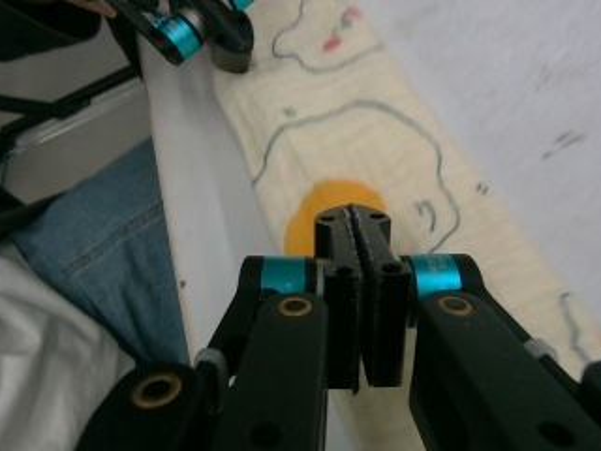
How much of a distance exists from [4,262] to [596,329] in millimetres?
364

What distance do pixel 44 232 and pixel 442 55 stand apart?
320 mm

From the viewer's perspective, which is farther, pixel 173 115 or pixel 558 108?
pixel 173 115

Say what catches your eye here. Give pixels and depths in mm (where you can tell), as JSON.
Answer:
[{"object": "cloth", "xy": [359, 132], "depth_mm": 179}, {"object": "orange disc", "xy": [316, 213]}]

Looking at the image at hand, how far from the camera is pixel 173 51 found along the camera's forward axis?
0.526 ft

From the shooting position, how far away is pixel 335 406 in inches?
5.09

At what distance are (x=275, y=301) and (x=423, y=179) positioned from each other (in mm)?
107

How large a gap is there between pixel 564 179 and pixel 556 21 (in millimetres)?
78

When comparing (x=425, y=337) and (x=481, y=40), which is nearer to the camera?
(x=425, y=337)

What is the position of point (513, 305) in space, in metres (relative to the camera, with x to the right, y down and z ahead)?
(0.068, 0.026, 0.129)

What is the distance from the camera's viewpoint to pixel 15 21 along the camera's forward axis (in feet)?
0.745

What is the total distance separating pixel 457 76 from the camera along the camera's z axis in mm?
175

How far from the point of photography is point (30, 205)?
0.336 meters

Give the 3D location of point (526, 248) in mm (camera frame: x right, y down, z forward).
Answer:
(76, 8, 135)

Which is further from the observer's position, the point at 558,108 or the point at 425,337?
the point at 558,108

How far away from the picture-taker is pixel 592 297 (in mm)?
123

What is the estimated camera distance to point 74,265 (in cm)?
31.2

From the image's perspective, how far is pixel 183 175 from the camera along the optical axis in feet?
0.674
